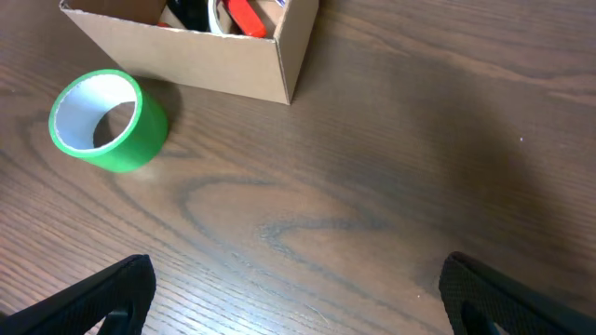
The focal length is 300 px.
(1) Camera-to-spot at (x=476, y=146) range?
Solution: ~28.6 cm.
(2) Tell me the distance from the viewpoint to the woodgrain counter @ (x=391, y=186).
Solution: ~28.1 cm.
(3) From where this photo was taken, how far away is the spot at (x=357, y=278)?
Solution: ~25.9 cm.
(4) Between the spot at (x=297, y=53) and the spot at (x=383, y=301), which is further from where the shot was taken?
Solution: The spot at (x=297, y=53).
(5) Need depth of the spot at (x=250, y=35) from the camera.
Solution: ~30.0 cm.
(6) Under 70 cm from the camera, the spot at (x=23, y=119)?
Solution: Yep.
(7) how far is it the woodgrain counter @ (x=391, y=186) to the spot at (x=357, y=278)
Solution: ~8.9 cm.
